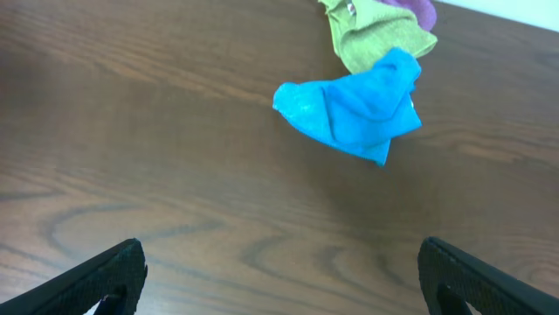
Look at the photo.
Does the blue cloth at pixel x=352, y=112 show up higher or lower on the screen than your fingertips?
higher
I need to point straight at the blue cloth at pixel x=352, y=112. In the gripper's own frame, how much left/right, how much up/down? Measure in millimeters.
right by 110, down by 45
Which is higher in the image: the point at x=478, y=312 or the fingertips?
the fingertips
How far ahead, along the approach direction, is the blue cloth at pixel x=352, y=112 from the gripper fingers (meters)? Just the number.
0.340
